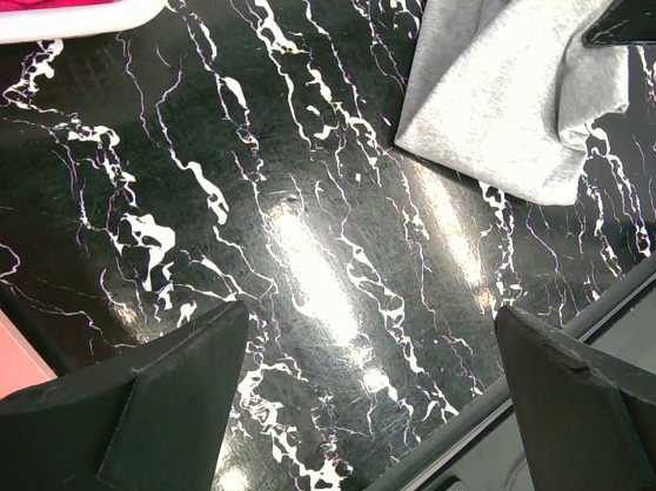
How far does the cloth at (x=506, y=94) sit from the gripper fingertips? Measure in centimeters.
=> 35.3 cm
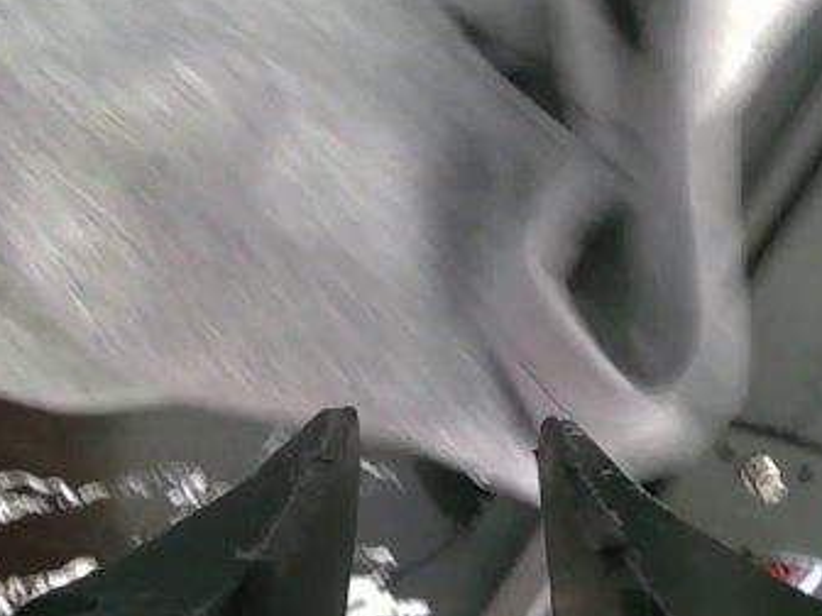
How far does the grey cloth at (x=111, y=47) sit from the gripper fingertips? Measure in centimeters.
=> 11.0 cm
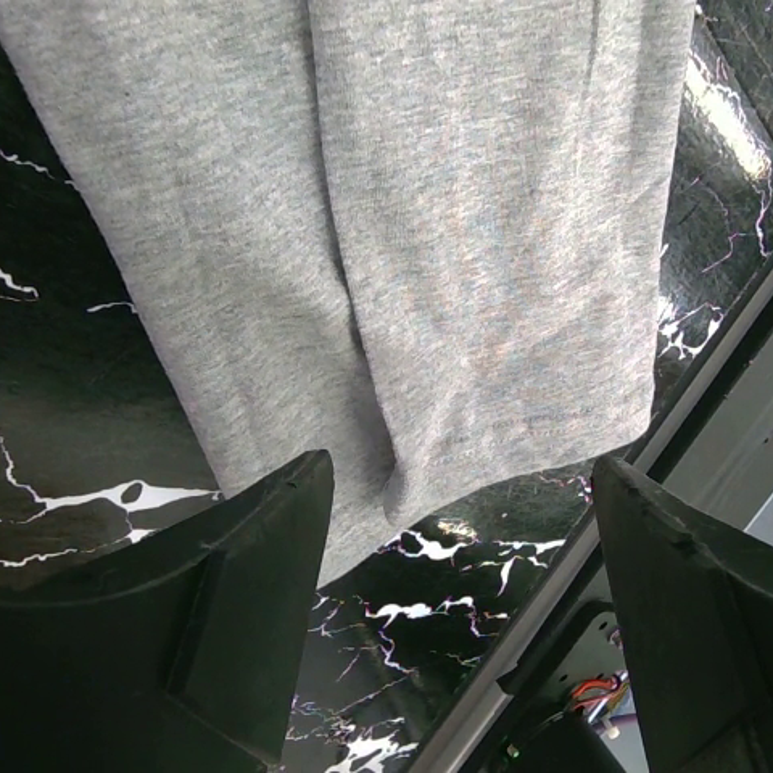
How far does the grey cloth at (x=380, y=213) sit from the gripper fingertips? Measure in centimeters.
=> 7.4 cm
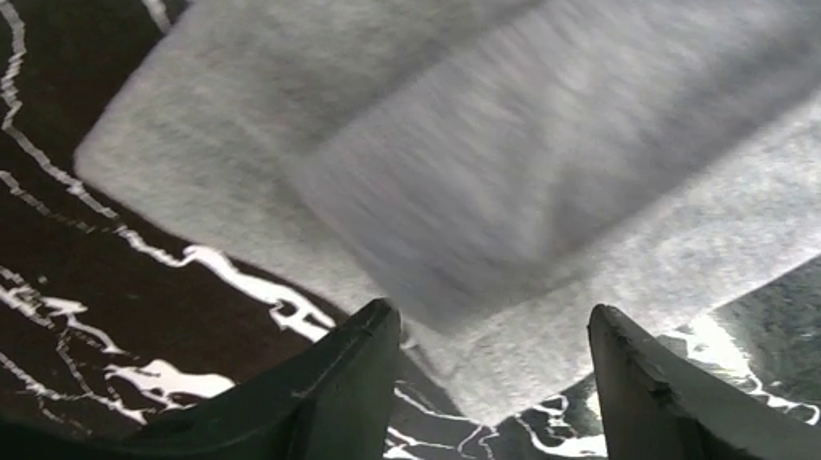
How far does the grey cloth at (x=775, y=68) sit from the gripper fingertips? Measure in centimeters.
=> 8.0 cm
